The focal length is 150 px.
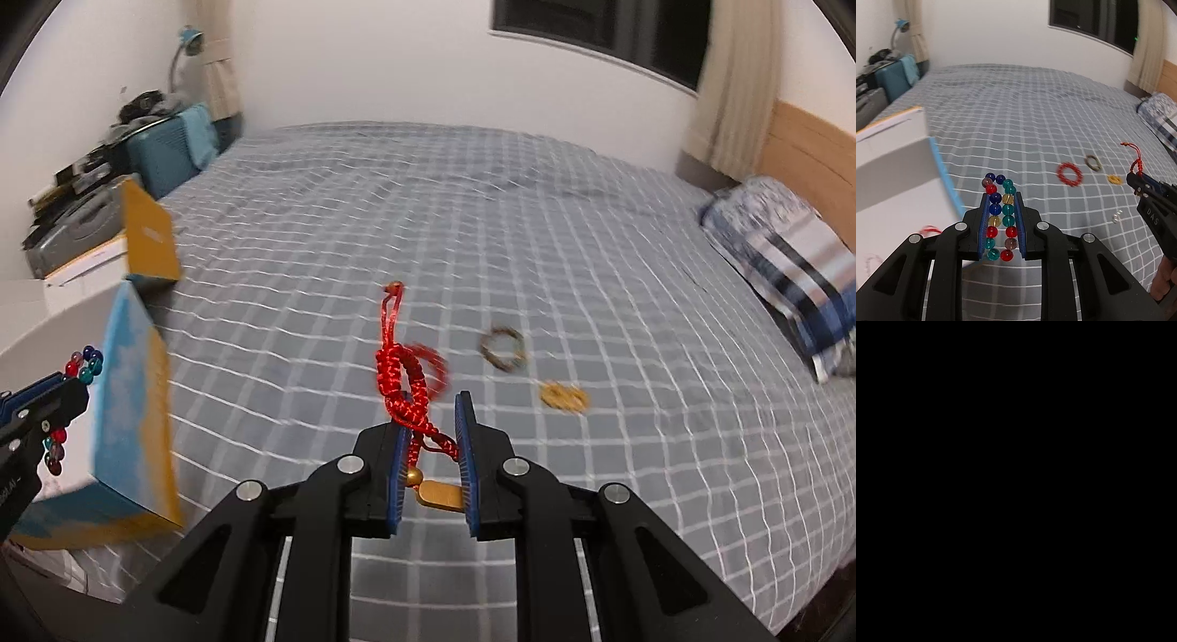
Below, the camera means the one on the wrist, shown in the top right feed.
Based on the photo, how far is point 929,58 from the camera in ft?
3.00

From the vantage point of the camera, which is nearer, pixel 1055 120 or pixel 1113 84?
pixel 1055 120

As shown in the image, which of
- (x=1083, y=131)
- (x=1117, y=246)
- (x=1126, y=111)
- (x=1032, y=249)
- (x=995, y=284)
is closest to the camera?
(x=1032, y=249)

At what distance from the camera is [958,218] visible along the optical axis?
26.8 centimetres

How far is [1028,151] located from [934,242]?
38.4 centimetres

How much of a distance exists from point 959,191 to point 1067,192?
0.25m

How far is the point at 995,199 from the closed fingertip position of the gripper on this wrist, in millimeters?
12

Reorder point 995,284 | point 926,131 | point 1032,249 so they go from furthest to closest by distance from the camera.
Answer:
point 926,131 > point 995,284 > point 1032,249

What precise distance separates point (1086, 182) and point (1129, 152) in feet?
1.05

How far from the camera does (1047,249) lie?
0.06m

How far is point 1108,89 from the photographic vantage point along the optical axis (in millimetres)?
968

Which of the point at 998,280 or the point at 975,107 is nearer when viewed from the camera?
the point at 998,280

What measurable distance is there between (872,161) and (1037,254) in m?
0.31

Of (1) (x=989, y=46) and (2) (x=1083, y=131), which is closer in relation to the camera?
(2) (x=1083, y=131)

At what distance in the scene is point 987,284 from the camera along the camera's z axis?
0.618 feet

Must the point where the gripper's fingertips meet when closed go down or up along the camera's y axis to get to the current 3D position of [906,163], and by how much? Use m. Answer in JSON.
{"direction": "up", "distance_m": 0.030}

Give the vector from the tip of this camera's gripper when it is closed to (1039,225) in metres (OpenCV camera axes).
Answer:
(0.026, -0.002, -0.054)

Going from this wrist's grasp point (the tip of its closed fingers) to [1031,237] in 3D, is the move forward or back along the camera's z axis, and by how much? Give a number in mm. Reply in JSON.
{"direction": "back", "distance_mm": 60}

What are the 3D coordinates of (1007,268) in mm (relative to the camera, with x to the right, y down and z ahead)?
(-12, 187, 215)

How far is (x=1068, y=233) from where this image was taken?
0.28 m

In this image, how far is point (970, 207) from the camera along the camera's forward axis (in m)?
0.29

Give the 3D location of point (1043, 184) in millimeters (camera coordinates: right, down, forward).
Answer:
(64, 57, 352)

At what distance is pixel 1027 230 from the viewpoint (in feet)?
0.24

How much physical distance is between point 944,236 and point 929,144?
0.25 meters

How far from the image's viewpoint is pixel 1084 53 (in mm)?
892

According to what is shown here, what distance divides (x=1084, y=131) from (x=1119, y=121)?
0.37 meters

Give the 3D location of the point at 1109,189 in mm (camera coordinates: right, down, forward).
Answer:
(259, 77, 359)
